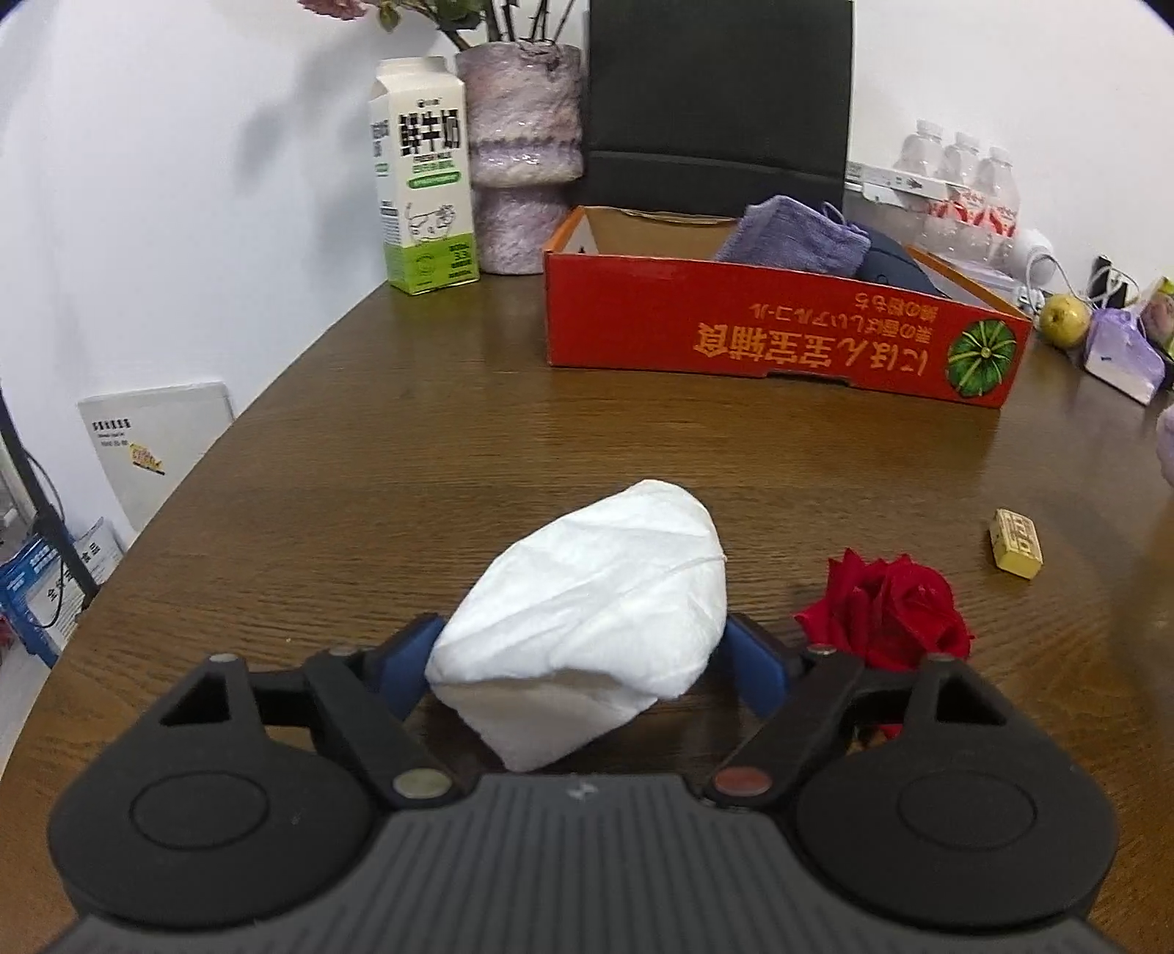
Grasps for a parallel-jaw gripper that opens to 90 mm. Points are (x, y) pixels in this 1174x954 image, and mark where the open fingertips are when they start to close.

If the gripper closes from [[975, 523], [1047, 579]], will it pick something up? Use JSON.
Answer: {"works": true}

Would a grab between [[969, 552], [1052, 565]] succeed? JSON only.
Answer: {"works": true}

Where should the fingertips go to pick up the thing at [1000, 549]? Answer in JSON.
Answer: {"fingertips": [[971, 537], [1046, 561]]}

